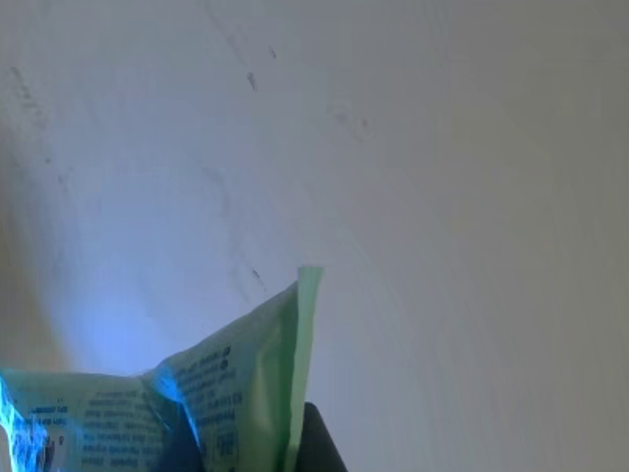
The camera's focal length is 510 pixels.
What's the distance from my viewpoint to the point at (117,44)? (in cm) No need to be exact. ~18 centimetres.
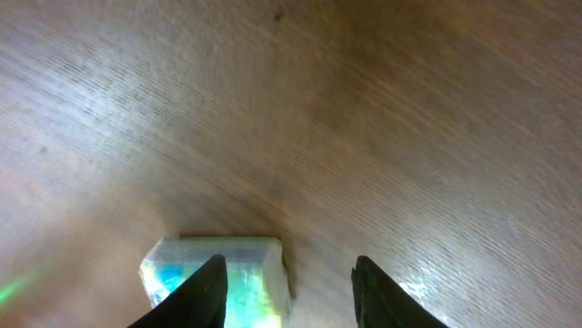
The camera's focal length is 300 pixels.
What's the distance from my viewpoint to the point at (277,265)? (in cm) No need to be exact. ~15 centimetres.
